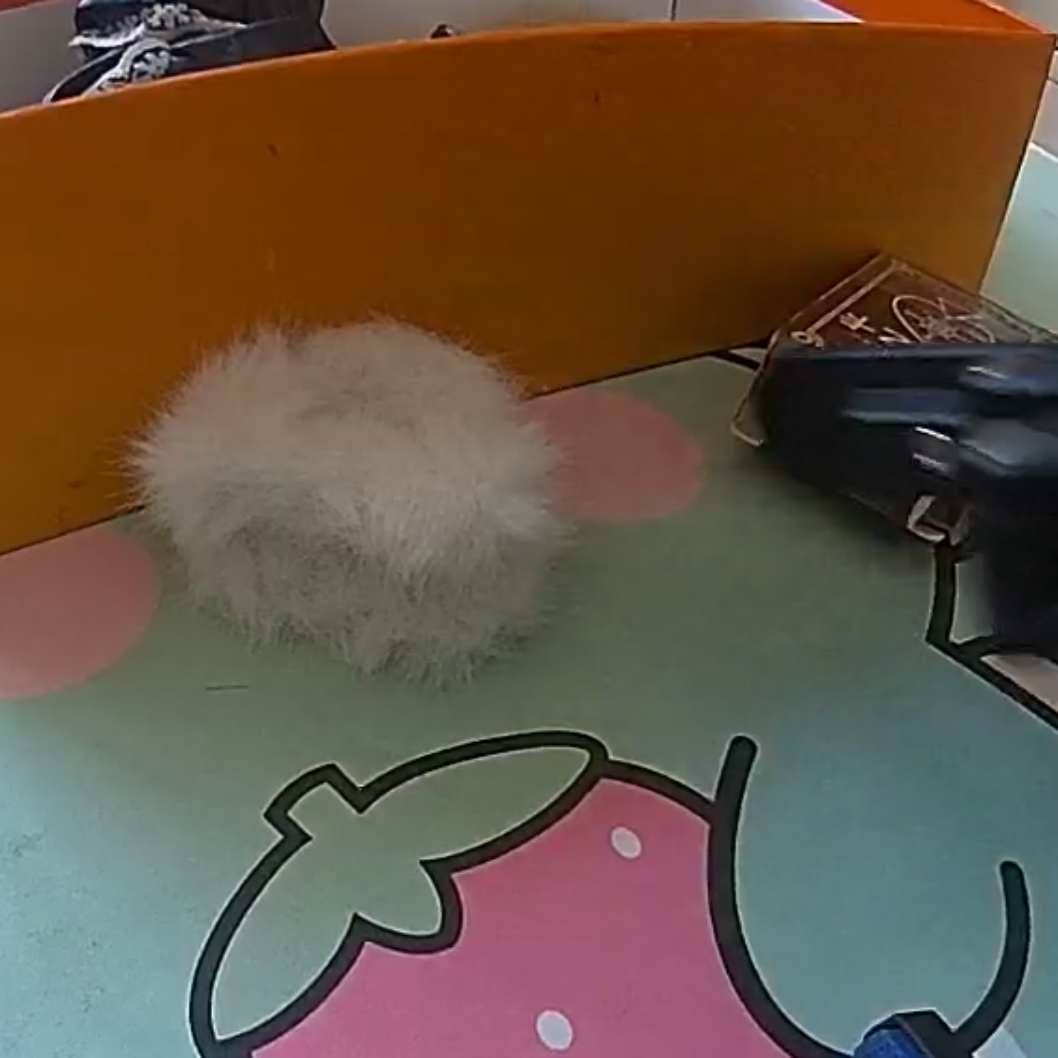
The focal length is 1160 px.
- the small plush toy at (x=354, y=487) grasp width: 2.1 inches
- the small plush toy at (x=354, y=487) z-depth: 5.3 inches
